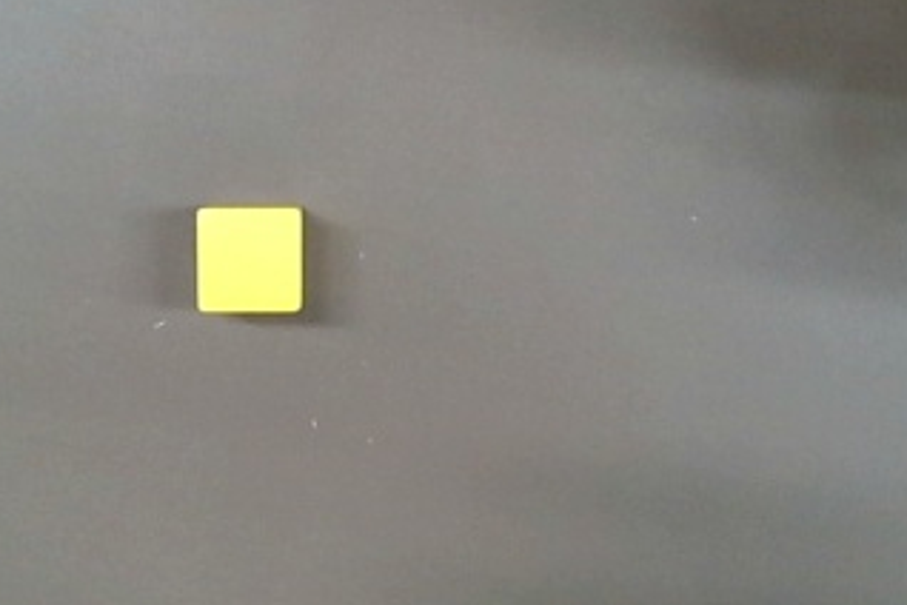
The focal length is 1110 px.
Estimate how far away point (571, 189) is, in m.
0.568
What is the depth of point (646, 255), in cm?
57.0
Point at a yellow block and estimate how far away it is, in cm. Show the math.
Position in the image: (246, 241)
Opposite edges: (249, 206), (249, 312)
Apparent span = 312 - 206 = 106 px
Real span: about 5.0 cm
Depth = focal length * real span / apparent span = 1110 * 5.0 / 106 = 52.4 cm
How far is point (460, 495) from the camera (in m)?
0.578
